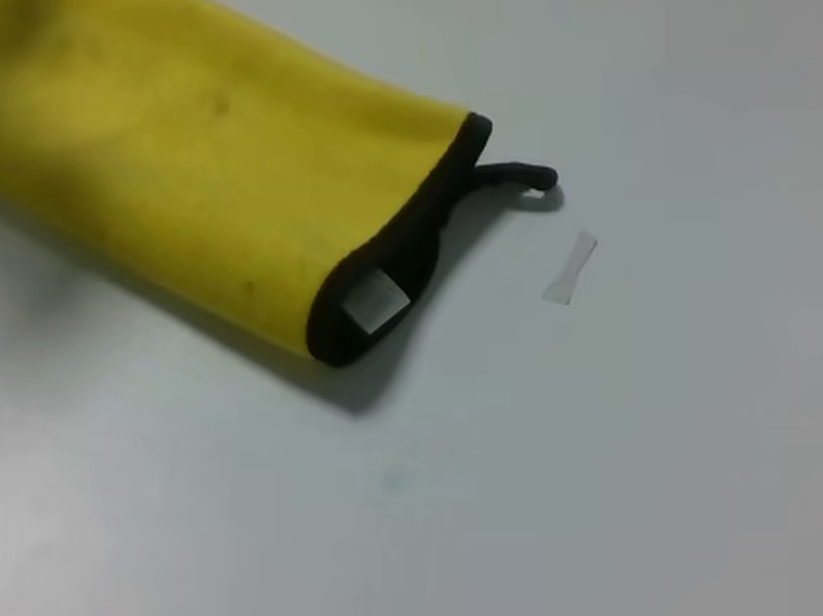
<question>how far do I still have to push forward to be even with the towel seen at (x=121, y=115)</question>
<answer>Approximately 36.9cm.</answer>
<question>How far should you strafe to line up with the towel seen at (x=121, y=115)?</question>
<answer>Just about 9.8cm to the left.</answer>
